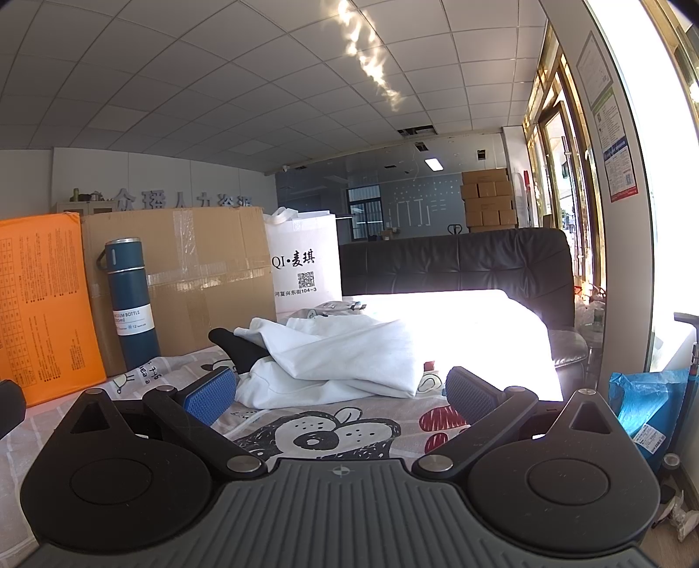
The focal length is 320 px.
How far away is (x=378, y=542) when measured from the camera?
0.038 m

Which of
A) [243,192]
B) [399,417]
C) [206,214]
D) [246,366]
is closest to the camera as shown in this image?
[399,417]

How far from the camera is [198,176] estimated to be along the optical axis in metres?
4.665

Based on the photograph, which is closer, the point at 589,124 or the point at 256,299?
the point at 256,299

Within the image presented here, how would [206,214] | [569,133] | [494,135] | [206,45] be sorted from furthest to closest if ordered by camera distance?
[494,135] → [569,133] → [206,45] → [206,214]

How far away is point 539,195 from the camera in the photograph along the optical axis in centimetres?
391.5

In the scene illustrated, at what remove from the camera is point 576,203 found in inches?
102.18

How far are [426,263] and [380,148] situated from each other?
4122 millimetres

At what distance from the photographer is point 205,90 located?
2.606 m

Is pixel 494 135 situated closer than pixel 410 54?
No

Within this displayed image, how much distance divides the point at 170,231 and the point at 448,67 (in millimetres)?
3325

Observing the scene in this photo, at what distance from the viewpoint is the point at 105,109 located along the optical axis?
226.7cm

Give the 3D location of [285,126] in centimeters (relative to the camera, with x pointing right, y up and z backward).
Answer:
(-71.7, 220.4, -398.2)

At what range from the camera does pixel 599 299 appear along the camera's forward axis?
1.691m

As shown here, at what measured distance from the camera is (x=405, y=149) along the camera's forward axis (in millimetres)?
5166

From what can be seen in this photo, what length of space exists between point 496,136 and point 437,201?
1574 mm

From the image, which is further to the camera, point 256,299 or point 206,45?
point 206,45

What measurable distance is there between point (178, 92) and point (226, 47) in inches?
33.21

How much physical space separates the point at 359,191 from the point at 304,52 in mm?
3304

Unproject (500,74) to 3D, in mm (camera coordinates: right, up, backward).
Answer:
(1752, 2342, -2646)

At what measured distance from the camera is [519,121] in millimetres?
3939

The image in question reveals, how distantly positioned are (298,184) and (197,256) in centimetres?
567.9

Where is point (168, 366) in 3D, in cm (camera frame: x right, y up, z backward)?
(-25.2, -11.3, -42.7)
